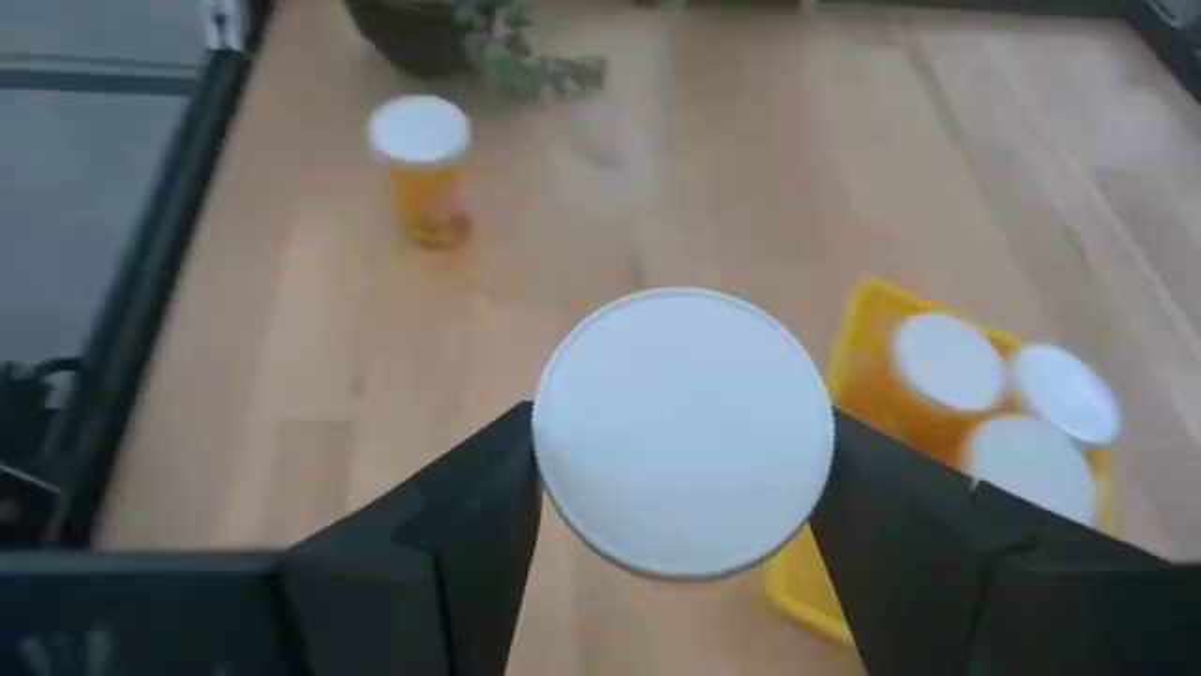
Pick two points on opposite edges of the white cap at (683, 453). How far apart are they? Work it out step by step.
True size ≈ 5.4 cm
Edge pixels: (683, 288), (683, 577)
Apparent size = 577 - 288 = 289 px
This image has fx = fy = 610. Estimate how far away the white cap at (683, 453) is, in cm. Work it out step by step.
Distance from the camera = focal length · true size / apparent size = 610 · 5.4 / 289 = 11.4 cm
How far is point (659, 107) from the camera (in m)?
0.407
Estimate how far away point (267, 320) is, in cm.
29.0
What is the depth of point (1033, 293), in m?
0.361
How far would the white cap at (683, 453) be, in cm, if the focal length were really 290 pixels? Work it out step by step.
Distance from the camera = focal length · true size / apparent size = 290 · 5.4 / 289 = 5.4 cm
